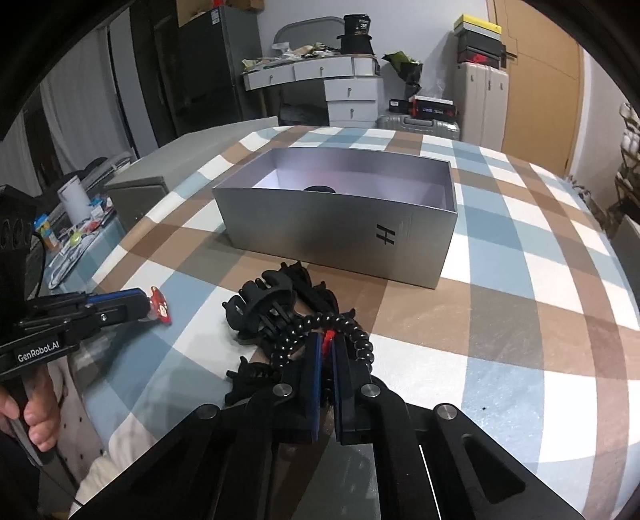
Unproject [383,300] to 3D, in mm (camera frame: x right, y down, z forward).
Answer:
(39, 16, 166)

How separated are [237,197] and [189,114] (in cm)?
234.7

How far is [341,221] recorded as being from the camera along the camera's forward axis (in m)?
0.157

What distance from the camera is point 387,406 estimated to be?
68 mm

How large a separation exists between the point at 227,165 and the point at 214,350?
37.7 cm

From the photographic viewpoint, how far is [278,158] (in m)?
0.241

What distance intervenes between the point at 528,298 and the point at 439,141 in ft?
1.390

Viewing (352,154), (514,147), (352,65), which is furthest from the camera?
(514,147)

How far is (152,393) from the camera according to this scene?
0.410 feet

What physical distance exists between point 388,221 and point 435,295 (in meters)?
0.065

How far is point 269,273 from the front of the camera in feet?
0.505

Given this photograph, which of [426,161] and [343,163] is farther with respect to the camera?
[343,163]

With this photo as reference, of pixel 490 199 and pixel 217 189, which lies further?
pixel 490 199

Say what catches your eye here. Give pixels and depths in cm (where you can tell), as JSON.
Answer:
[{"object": "open grey box", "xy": [340, 224], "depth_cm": 15.9}, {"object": "black bead bracelet", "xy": [320, 324]}, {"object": "checked tablecloth", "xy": [500, 288], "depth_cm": 16.0}]

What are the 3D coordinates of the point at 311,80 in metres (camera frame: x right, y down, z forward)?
(-0.098, -1.290, 1.235)

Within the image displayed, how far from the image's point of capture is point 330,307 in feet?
0.502

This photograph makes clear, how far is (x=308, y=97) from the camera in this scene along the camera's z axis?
5.481 ft

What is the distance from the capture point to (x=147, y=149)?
2.048 m
